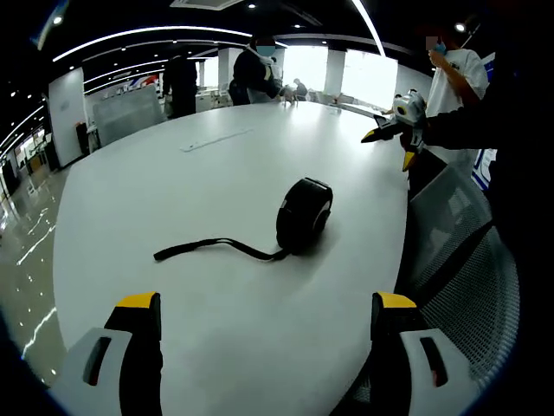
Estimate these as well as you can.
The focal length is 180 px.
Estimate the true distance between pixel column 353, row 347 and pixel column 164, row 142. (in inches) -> ~30.4in
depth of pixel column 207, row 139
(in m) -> ~0.567m
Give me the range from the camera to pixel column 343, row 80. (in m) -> ~3.479m
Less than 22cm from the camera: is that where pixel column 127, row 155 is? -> no
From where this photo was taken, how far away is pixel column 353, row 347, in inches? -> ~5.9in
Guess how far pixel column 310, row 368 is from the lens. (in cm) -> ~13.3cm
